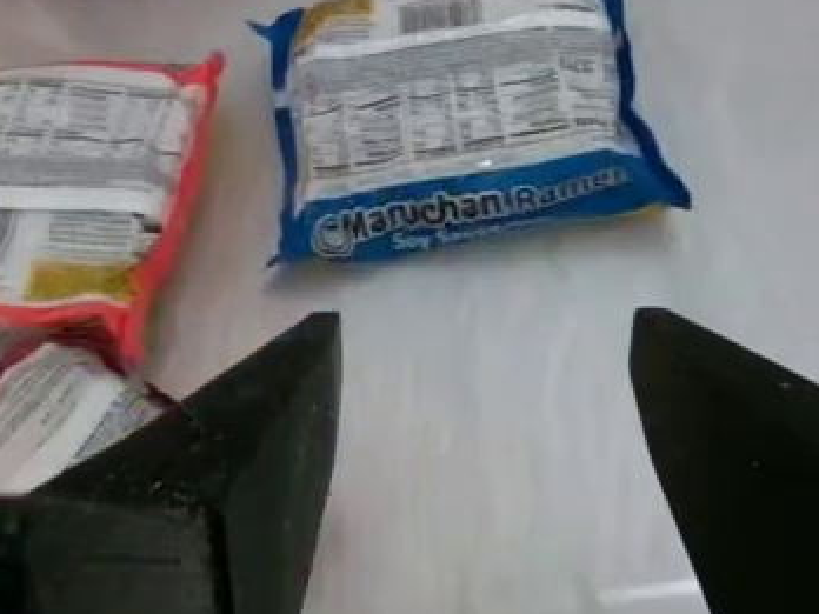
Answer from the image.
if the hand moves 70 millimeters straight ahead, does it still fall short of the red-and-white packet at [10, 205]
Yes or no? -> yes
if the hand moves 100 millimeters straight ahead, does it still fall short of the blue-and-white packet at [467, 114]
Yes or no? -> yes
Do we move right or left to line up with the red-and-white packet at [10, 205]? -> left
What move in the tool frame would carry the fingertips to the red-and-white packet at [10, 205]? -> left 142 millimeters / down 31 millimeters / forward 137 millimeters
